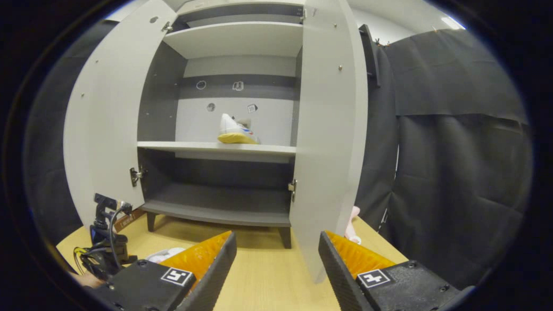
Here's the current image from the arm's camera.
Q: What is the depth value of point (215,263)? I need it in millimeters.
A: I'd estimate 84 mm.
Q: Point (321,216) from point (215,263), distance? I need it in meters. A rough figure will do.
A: My estimate is 0.16 m.
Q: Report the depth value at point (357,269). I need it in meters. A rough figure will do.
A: Depth: 0.07 m.
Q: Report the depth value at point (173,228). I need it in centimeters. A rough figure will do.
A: Around 45 cm.
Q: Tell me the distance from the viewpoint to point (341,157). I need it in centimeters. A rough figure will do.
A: I'd say 17 cm.
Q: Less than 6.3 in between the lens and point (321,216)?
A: Nope
